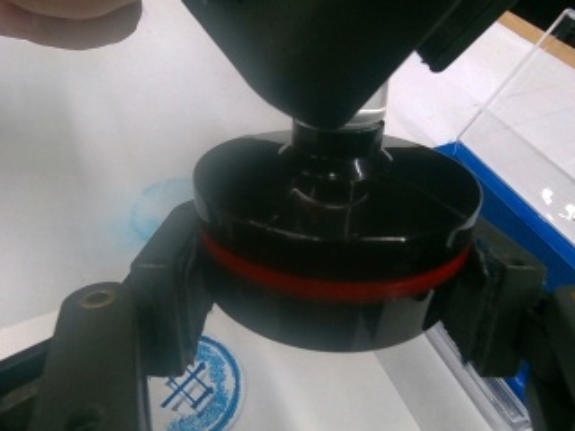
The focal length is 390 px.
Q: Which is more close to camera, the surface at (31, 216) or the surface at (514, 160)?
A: The surface at (31, 216)
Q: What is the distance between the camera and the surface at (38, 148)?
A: 8.4 in
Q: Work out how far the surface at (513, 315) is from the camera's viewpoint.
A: 2.8 in
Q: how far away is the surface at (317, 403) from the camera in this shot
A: 5.8 in
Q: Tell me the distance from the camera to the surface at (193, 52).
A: 11.7 in
